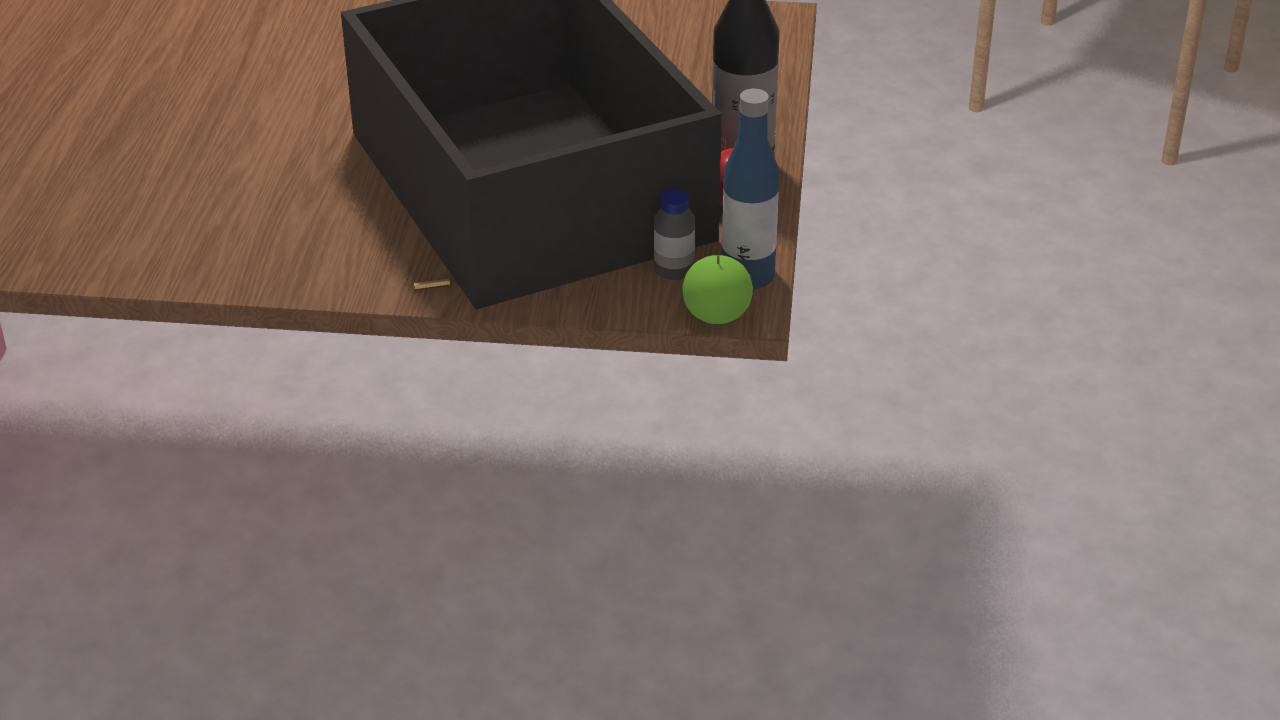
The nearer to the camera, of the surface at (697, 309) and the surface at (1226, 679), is the surface at (697, 309).
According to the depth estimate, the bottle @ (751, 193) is 2.3 meters from the camera.
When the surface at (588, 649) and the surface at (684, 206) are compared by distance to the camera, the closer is the surface at (684, 206).
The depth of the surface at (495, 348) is 3.4 meters.
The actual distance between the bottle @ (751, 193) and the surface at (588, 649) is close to 0.9 meters.
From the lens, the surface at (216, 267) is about 2.4 meters away.
